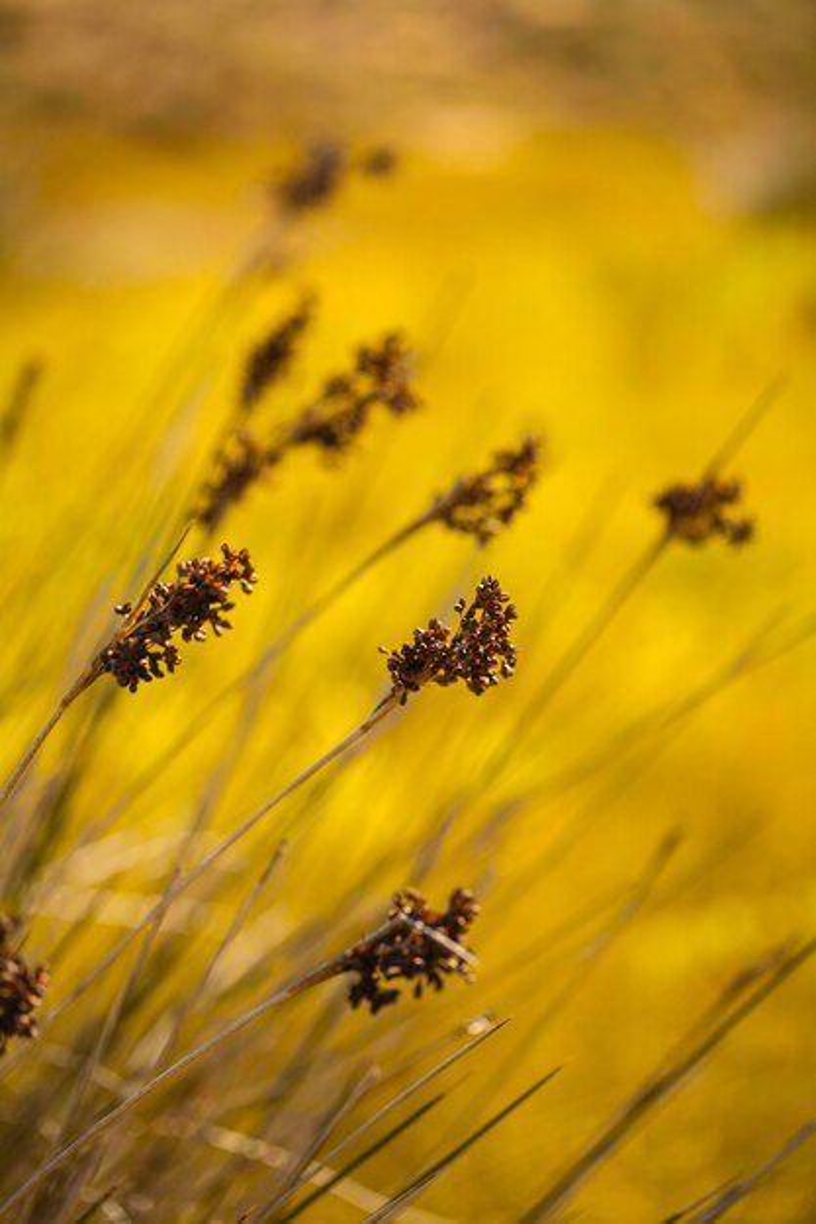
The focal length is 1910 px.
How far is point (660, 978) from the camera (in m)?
0.665
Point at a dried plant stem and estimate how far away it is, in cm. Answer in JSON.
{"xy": [247, 681], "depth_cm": 48.6}
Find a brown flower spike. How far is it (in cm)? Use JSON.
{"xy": [316, 425], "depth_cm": 47.3}
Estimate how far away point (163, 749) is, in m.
0.699
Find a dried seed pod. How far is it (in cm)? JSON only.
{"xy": [175, 616], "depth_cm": 35.0}
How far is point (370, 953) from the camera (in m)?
0.352
